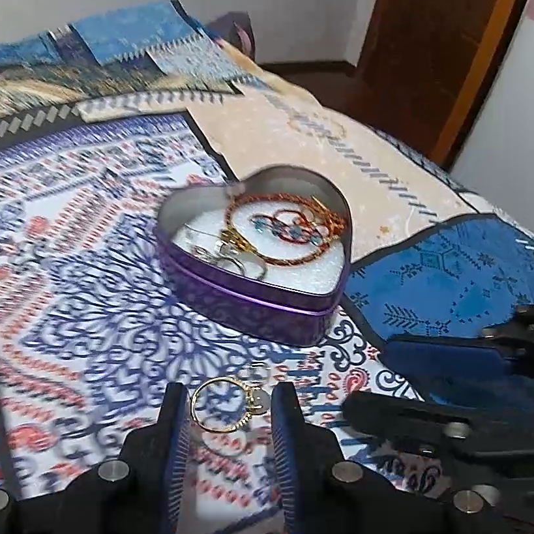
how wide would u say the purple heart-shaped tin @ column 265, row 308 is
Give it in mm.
Close to 95 millimeters.

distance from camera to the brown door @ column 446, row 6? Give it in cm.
Looks like 127.3 centimeters.

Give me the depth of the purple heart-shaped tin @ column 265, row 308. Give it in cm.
It's about 17.0 centimeters away.

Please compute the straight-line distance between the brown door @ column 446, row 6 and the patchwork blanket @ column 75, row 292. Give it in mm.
~2002 millimeters

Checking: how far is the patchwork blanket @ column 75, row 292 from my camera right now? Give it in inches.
About 7.5 inches from the camera.

